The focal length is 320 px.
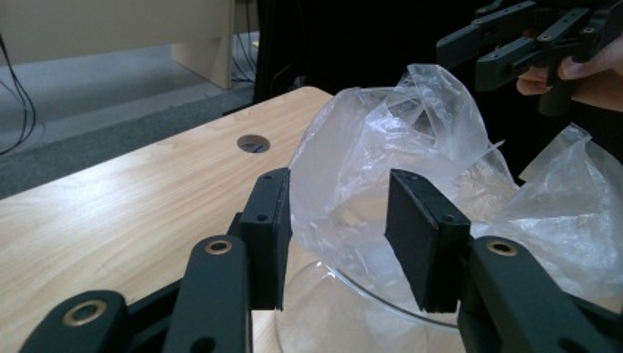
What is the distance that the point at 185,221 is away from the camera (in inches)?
13.57

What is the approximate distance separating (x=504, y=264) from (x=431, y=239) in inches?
0.63

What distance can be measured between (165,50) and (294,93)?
2.082 meters

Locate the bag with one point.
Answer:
(382, 168)

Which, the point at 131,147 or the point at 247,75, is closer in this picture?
the point at 131,147

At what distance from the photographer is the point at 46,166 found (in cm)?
123.5

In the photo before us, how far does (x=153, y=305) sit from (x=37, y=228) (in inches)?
13.33

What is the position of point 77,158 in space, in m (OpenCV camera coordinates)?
(-0.964, -0.076, 1.301)

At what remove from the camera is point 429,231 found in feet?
0.249

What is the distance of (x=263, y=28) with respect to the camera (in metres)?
1.439

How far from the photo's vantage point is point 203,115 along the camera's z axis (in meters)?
1.718

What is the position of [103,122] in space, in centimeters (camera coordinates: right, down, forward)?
(-99.3, -25.7, 151.2)

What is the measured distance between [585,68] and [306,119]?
39.1 cm

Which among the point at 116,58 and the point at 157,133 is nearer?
the point at 157,133

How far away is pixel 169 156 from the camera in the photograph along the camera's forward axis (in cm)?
42.1

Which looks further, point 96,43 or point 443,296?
point 96,43

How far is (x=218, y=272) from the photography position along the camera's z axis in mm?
60

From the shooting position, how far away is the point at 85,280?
27.5 centimetres
